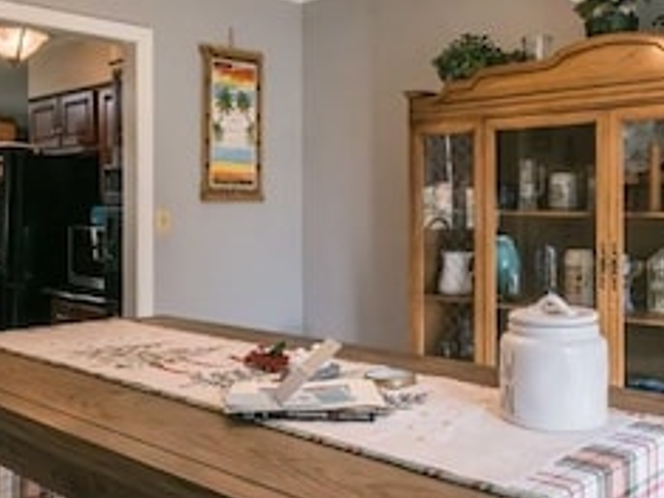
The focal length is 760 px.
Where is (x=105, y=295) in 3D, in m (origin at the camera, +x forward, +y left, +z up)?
(4.09, 1.18, -0.24)

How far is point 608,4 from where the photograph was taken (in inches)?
90.5

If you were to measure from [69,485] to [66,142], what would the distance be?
12.6 feet

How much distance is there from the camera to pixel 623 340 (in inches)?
92.0

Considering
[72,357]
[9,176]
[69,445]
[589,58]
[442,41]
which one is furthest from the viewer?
[9,176]

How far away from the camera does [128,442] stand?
112cm

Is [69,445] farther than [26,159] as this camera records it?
No

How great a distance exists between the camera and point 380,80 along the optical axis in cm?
338

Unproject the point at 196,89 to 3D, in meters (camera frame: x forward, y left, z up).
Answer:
(3.35, 0.59, 0.71)

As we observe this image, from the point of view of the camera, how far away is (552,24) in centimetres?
278

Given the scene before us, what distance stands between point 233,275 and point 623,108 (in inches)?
75.2

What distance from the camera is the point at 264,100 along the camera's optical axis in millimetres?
3591

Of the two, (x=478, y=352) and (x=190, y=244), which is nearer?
(x=478, y=352)

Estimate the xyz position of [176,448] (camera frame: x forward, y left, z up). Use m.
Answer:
(1.10, 0.22, -0.28)

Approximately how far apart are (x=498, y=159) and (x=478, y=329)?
59 cm

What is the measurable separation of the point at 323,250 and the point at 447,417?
8.09 feet

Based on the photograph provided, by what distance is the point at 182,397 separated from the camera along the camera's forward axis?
1.38 m

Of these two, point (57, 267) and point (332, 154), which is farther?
point (57, 267)

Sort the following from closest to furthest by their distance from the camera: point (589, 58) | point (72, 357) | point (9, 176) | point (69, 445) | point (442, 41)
point (69, 445) < point (72, 357) < point (589, 58) < point (442, 41) < point (9, 176)

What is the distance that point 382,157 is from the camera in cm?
339

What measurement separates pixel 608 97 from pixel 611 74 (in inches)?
2.7

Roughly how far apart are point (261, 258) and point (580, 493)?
278 centimetres

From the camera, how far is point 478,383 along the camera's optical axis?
4.79ft
